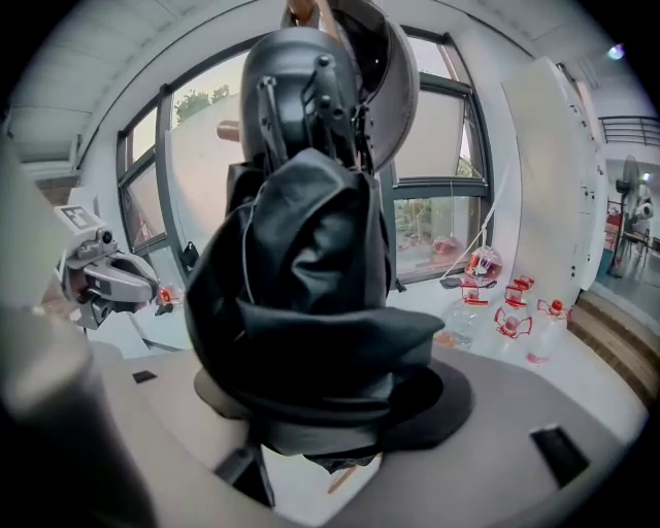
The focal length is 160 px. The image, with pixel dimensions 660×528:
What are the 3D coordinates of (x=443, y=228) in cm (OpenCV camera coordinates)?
(99.9, -28.9, 119.4)

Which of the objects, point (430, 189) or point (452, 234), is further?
point (452, 234)

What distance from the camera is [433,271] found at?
1175mm

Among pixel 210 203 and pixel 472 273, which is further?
pixel 210 203

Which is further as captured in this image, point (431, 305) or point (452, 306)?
point (431, 305)

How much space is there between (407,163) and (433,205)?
410mm

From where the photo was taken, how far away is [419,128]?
850 millimetres

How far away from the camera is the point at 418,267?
1299 millimetres

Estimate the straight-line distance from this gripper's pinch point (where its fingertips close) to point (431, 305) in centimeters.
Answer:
103.7

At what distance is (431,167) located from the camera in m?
0.998

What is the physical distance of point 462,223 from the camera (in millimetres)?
1145

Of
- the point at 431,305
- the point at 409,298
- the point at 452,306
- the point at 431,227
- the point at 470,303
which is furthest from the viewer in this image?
the point at 431,227

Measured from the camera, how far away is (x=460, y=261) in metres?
1.182

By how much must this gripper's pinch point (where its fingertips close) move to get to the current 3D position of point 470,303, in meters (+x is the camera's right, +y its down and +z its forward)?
(0.715, 0.164, 0.515)

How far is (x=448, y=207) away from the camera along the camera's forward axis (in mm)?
1120

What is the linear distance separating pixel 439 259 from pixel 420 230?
35.7 centimetres

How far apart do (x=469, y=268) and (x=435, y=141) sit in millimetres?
998

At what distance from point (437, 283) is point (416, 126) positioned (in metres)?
1.183

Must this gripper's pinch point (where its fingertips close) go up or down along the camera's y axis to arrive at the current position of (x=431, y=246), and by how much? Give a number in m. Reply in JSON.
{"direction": "up", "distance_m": 0.178}

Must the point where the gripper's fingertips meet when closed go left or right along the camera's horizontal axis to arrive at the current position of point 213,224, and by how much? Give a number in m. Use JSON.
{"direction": "left", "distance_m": 0.908}

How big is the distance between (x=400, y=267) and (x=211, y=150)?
1795mm

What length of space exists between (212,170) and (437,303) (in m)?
1.824

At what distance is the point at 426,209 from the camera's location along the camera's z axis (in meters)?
1.126

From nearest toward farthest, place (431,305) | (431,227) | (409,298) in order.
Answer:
(431,305)
(409,298)
(431,227)

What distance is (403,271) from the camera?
131.2 cm

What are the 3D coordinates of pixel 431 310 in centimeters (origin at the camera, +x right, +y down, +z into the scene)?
(62.3, 31.0, 84.8)

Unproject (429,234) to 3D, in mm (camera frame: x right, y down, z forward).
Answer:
(854, -229, 1217)
